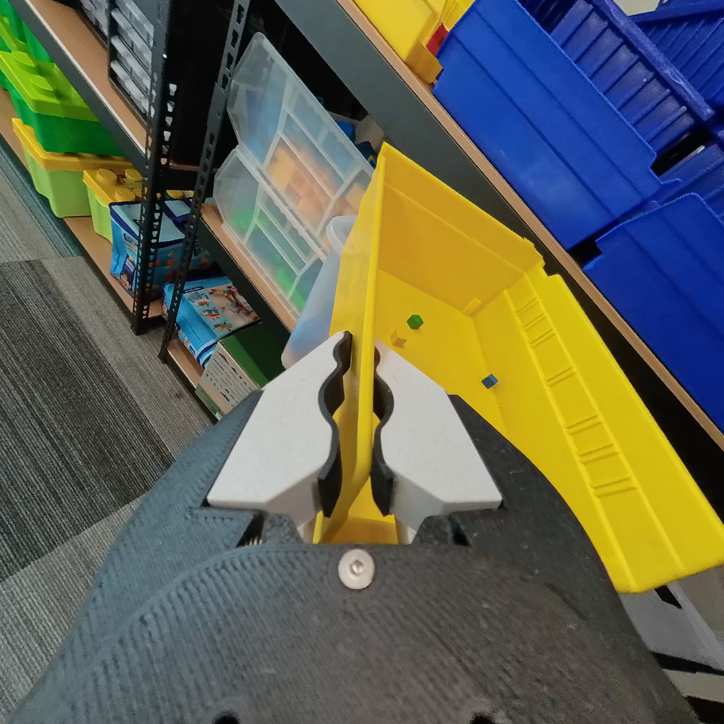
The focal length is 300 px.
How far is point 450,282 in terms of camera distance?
35.2cm

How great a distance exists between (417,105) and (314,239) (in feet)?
0.896

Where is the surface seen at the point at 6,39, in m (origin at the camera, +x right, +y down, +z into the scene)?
(-1.152, -1.044, 0.984)

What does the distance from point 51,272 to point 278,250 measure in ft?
3.413

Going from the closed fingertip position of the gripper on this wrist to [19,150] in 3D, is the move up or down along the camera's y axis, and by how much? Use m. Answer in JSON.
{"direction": "up", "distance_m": 0.785}

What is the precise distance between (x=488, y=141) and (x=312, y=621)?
1.564ft

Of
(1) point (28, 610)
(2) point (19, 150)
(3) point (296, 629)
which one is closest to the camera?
(3) point (296, 629)

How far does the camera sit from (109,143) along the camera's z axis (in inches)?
40.15

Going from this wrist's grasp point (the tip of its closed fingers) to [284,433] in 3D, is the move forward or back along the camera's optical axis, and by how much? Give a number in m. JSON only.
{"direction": "back", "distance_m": 0.073}

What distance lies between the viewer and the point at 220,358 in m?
0.880

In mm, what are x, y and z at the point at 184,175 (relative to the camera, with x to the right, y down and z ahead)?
(-432, -455, 740)

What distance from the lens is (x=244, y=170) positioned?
59.8 cm

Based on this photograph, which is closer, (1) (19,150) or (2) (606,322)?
(2) (606,322)

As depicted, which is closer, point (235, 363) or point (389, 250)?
point (389, 250)

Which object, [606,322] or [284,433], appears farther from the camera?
[606,322]

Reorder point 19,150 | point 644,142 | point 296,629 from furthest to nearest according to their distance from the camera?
point 19,150 → point 644,142 → point 296,629

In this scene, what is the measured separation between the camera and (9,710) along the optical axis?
63.9 centimetres

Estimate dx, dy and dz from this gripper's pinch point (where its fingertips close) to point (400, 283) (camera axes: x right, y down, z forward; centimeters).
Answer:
(4.4, -7.4, 19.0)

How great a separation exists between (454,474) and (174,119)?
2.879 ft

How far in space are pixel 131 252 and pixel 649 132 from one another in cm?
130.2

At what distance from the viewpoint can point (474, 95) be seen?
1.181 feet

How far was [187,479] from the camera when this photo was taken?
0.068 m

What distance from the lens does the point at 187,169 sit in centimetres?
73.7

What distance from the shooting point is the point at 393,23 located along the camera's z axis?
36.8cm

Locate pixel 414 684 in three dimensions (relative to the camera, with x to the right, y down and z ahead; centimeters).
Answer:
(0.7, 4.2, 3.9)

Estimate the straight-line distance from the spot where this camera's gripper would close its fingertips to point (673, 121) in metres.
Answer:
0.587

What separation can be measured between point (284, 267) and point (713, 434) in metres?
0.703
